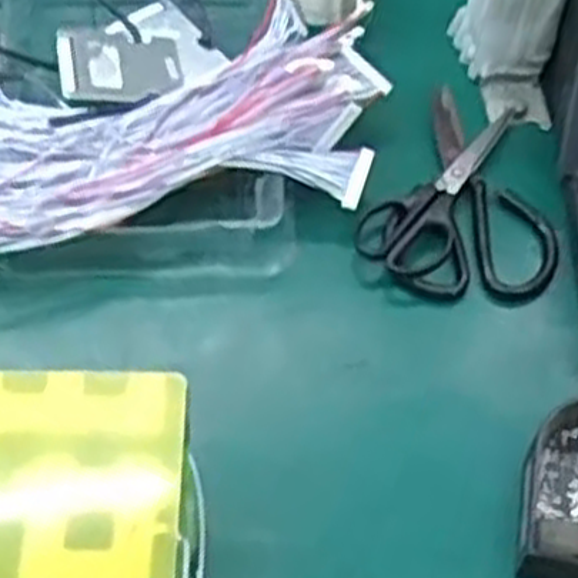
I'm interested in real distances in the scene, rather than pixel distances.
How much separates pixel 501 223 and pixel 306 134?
13.6 centimetres

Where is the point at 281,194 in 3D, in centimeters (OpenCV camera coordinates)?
(-0.4, -5.8, 68.6)

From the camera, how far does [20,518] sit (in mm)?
430

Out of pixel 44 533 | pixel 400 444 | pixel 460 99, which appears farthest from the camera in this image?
pixel 460 99

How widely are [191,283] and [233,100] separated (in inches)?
4.60

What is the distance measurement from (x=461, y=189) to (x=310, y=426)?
0.19 metres

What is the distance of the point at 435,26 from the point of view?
2.722 ft

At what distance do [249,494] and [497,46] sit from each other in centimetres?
34.9

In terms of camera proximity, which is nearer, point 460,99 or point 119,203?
point 119,203

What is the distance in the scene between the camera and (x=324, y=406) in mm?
640

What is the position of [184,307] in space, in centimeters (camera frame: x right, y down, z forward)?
(-6.2, 1.1, 66.1)

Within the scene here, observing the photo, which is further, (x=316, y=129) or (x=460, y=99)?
(x=460, y=99)

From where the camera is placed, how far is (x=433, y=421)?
63.9 cm

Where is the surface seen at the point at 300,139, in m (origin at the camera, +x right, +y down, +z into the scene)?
(0.007, -0.093, 0.688)

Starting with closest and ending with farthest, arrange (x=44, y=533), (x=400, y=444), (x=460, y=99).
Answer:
(x=44, y=533) → (x=400, y=444) → (x=460, y=99)

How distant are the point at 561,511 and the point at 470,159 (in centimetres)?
24.3

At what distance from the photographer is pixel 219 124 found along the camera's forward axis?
68.0 centimetres

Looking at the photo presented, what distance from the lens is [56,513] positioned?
43.0 cm

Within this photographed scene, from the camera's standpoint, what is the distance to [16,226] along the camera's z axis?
0.64 m

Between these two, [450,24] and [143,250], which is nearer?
[143,250]

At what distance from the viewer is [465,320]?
0.67m

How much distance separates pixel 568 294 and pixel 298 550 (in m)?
0.23

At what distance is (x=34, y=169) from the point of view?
2.150 feet
